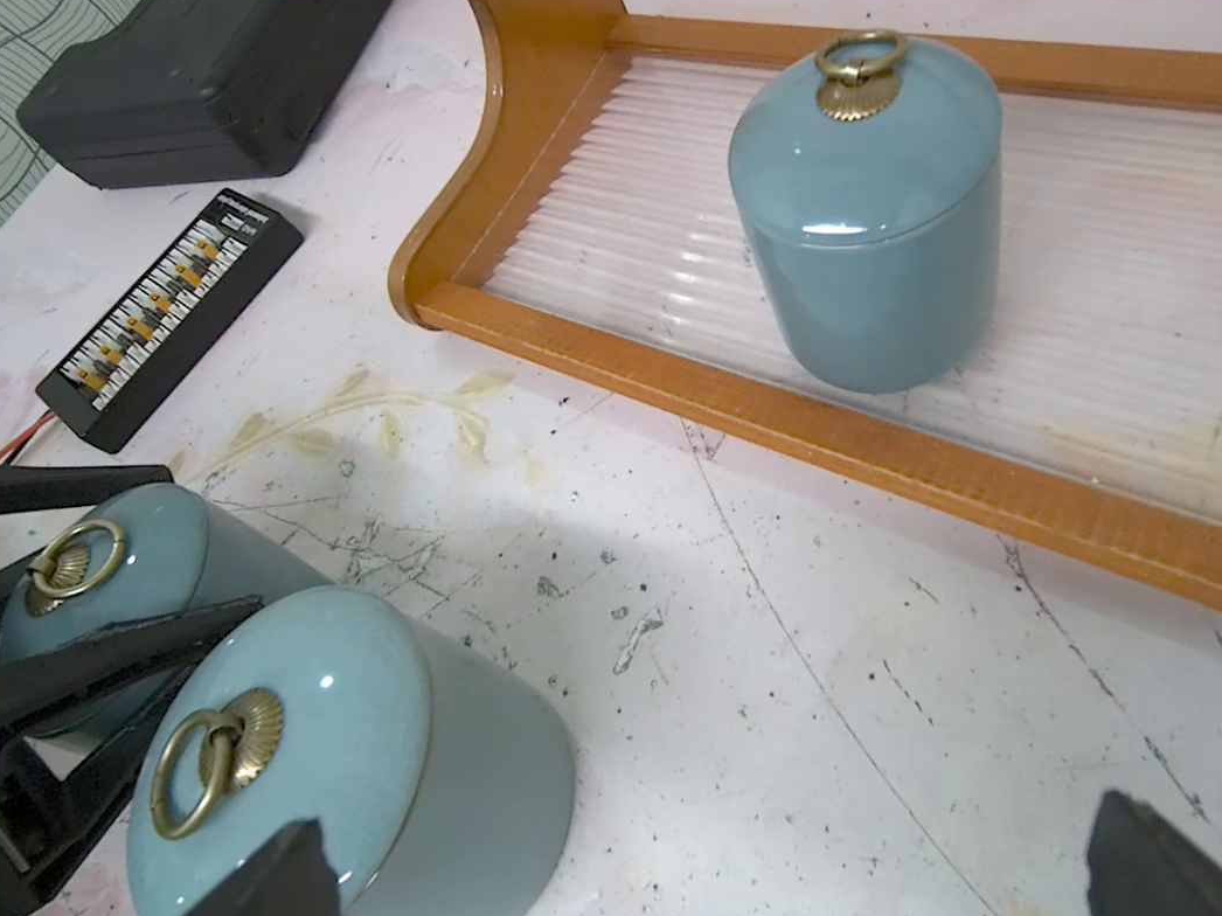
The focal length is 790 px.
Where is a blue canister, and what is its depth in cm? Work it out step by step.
Position in the image: (861, 158)
Opposite edges: (740, 210), (1000, 213)
Span in the image = √((1000 - 740)² + (213 - 210)²) = 260 px
Actual span ≈ 7.0 cm
Depth = focal length · actual span / span in the image = 790 · 7.0 / 260 = 21.3 cm
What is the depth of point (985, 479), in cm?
23.3
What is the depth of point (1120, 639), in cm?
22.1
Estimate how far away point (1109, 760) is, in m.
0.208
